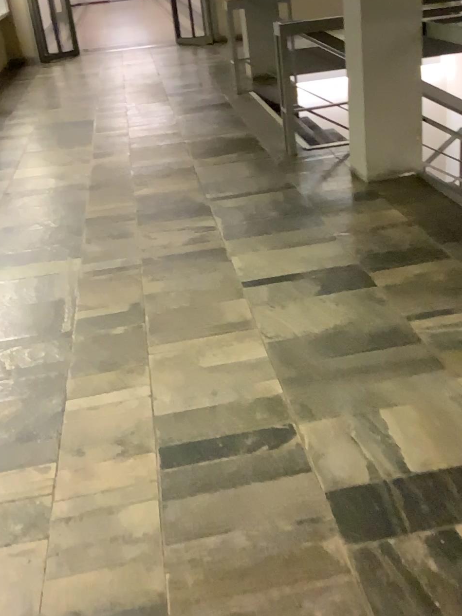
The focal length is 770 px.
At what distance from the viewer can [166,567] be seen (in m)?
1.96

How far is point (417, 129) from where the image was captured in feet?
15.6

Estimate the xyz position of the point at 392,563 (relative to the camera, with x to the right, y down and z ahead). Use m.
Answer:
(0.39, 0.62, 1.86)

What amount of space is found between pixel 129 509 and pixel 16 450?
54cm

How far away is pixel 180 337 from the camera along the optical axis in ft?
10.3

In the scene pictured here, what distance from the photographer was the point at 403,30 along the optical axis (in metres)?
4.54

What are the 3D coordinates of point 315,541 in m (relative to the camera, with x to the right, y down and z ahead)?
(0.22, 0.60, 1.96)

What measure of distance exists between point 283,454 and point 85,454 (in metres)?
0.63

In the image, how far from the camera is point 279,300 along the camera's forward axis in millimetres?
3348

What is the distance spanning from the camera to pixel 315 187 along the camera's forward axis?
477 centimetres

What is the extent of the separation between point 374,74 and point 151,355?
8.45ft

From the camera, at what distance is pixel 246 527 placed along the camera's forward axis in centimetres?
205

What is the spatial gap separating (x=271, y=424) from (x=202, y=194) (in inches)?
104

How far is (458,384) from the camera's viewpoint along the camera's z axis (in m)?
2.56

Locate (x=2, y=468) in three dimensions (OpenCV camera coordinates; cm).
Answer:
(-71, 50, 245)

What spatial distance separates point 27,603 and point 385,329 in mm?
1663

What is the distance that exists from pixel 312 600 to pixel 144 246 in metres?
2.68

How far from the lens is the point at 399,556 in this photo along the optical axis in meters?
1.88
